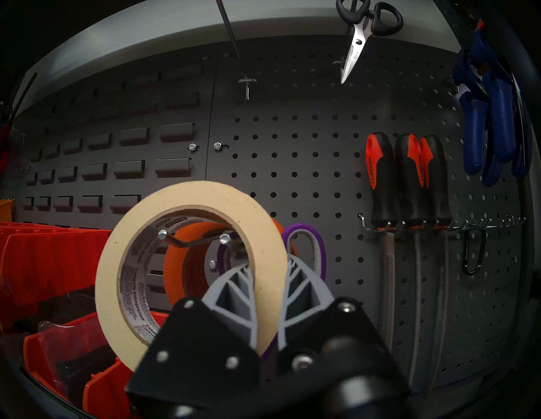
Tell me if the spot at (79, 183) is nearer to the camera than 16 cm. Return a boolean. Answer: False
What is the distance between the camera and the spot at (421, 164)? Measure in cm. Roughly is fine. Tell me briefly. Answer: Along the camera's viewing axis, the spot at (421, 164) is 21 cm out.
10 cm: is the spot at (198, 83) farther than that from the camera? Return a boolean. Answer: True
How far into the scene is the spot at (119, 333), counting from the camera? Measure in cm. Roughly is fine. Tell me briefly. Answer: The camera is separated from the spot at (119, 333) by 9 cm.
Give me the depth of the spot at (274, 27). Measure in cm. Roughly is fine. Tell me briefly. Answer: The spot at (274, 27) sits 41 cm from the camera.
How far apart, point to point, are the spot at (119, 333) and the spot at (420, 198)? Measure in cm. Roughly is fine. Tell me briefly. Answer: The spot at (119, 333) and the spot at (420, 198) sit about 27 cm from each other.
